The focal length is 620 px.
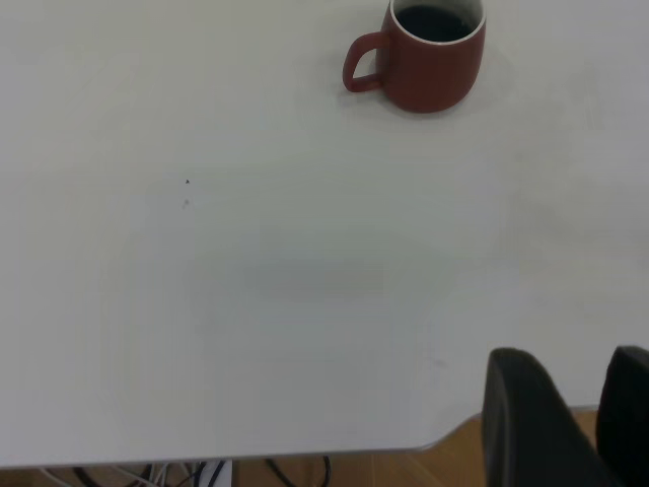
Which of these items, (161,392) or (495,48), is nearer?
(161,392)

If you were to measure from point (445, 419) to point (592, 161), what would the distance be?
10.62 inches

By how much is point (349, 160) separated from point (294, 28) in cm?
16.8

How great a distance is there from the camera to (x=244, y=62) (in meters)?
0.610

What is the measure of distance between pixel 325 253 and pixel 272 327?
7.7 centimetres

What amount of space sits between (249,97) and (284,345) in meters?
0.248

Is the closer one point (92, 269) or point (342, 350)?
point (342, 350)

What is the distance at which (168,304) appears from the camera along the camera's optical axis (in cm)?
49.7

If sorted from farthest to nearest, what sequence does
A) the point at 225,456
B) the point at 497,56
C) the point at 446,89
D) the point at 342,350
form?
the point at 497,56 > the point at 446,89 > the point at 342,350 > the point at 225,456

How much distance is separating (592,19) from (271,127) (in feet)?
1.131

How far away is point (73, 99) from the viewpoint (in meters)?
0.591

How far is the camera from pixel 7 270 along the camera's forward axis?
513mm

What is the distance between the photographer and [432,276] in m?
0.507

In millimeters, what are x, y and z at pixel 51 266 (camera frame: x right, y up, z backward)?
(-230, -13, -514)

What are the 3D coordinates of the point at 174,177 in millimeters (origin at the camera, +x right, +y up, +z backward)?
(-139, 66, -552)

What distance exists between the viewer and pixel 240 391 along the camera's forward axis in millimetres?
466

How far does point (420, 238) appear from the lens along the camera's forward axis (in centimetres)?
52.2

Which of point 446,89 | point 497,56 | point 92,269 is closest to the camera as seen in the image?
point 92,269

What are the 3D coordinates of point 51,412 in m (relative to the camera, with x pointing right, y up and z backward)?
(-0.206, -0.119, -0.461)

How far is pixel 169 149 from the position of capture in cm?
56.5

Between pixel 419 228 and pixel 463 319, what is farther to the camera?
pixel 419 228

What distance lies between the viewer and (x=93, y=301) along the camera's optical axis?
0.499m

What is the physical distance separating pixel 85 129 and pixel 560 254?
0.434 metres
